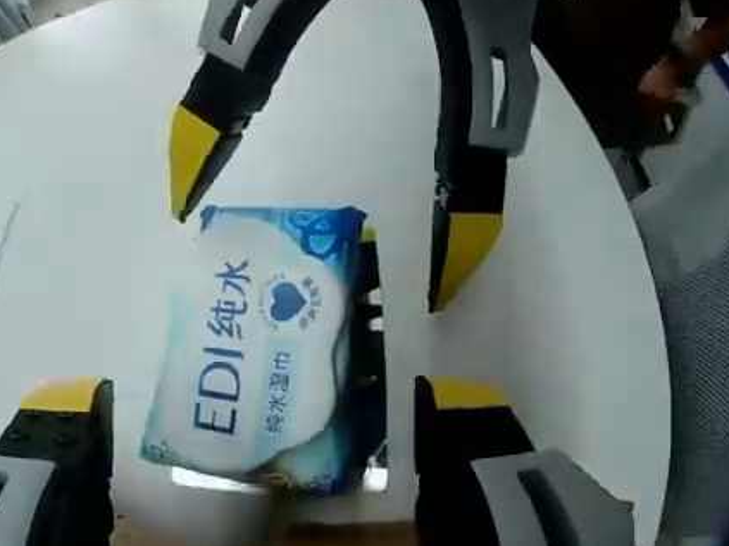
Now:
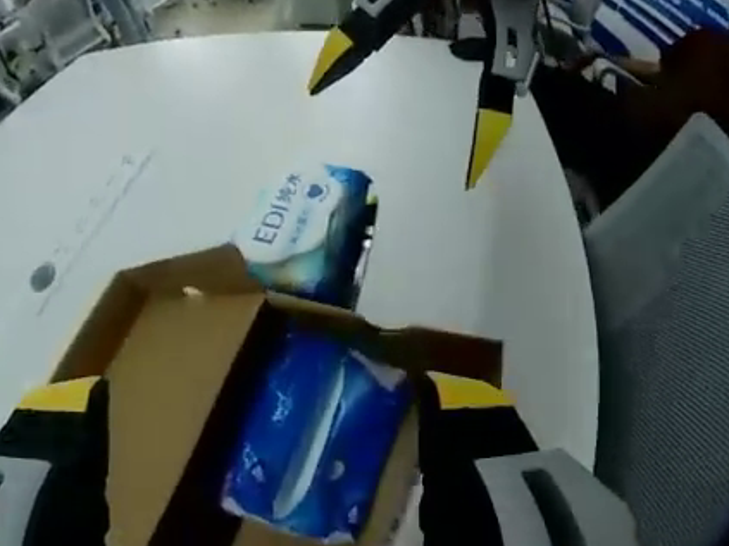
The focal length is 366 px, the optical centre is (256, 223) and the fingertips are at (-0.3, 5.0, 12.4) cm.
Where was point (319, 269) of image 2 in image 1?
[331, 457]
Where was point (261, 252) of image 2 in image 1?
[217, 451]
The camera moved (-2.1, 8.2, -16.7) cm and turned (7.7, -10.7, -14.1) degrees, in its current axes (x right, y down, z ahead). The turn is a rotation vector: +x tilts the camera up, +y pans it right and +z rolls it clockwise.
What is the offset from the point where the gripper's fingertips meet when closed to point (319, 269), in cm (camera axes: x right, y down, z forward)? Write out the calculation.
In image 1: (331, 457)
Lens distortion: too large to triangulate
Depth by eye ~ 27.1 cm
Right of the camera = (x - centre x) * depth / focal length = (319 - 256) * 27.1 / 366 = 4.7 cm
Down from the camera = (y - centre y) * depth / focal length = (269 - 223) * 27.1 / 366 = 3.4 cm
Offset = (right, down, depth) - fingertips = (4.7, 3.4, 27.1) - (-0.3, 5.0, 12.4) = (5.0, -1.6, 14.7) cm
Between the fingers? no
